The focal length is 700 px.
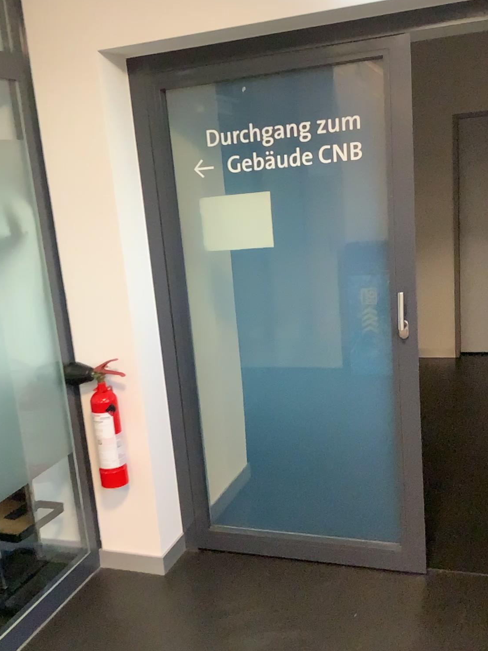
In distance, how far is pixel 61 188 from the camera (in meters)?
2.66

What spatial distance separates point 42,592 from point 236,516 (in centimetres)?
110

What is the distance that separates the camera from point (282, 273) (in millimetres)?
2727

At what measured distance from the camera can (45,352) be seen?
2.81 m

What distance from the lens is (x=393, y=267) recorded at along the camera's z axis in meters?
2.50

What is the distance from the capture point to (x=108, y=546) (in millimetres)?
2961

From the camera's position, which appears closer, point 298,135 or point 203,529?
point 298,135

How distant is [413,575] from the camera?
275 centimetres

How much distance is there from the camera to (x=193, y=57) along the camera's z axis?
2.58 m

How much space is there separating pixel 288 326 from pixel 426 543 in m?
1.15

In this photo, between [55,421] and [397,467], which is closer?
[397,467]

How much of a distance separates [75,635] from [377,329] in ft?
5.17

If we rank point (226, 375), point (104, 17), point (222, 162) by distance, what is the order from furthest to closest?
point (226, 375) → point (222, 162) → point (104, 17)

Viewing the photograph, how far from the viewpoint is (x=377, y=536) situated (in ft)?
9.51

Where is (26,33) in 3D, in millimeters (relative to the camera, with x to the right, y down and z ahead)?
(-793, -1059, 2573)

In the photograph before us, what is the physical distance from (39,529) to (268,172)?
1.86 m

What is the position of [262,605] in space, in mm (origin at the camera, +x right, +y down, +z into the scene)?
(70, 1061, 2637)

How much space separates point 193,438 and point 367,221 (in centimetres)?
116

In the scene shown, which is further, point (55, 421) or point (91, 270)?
point (55, 421)

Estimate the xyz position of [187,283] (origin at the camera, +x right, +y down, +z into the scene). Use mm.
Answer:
(-276, -201, 3394)

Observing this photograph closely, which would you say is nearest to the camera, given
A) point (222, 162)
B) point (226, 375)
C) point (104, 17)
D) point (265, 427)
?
point (104, 17)

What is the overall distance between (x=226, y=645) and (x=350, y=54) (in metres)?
2.07

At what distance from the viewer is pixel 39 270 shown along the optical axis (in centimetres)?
274
